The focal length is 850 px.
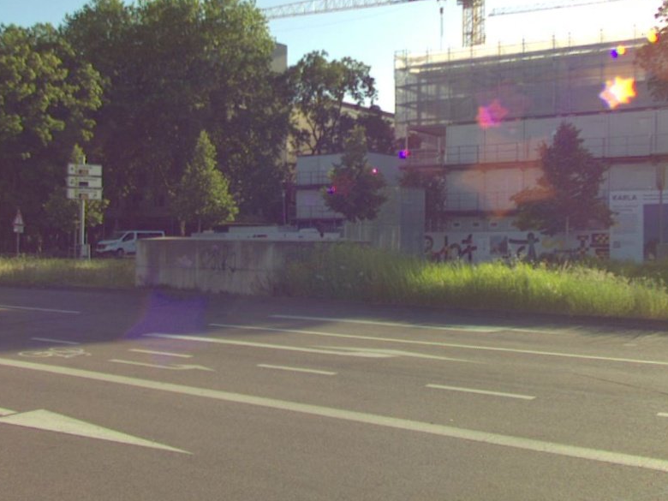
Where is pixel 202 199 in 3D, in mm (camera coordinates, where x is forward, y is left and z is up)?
(40197, 6298, 2321)

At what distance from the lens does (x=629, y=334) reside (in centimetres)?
1160

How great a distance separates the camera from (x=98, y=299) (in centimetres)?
1792

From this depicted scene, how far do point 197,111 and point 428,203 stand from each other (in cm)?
2768

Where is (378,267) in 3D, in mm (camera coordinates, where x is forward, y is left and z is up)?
(15686, -762, -294)

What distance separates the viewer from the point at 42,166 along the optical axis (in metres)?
61.0

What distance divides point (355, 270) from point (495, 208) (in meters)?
39.2

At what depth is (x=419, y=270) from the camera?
50.3 feet

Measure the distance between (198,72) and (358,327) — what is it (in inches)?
2673

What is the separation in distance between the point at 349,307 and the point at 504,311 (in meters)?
2.79

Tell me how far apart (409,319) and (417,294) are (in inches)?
40.8

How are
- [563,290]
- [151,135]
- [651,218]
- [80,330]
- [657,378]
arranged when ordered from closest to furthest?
[657,378], [80,330], [563,290], [651,218], [151,135]

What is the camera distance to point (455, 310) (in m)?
14.0

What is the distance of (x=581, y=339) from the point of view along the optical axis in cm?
1121

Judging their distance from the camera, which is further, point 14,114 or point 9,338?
point 14,114

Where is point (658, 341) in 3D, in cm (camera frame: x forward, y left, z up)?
(1108, -394, -108)

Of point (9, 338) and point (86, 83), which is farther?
point (86, 83)

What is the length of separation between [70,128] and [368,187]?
118 ft

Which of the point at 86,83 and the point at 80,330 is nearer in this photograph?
the point at 80,330

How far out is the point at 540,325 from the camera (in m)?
12.7

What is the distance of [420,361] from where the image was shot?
9341 mm

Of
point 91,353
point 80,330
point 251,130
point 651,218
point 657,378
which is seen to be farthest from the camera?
point 251,130

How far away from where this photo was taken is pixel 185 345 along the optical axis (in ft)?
35.8
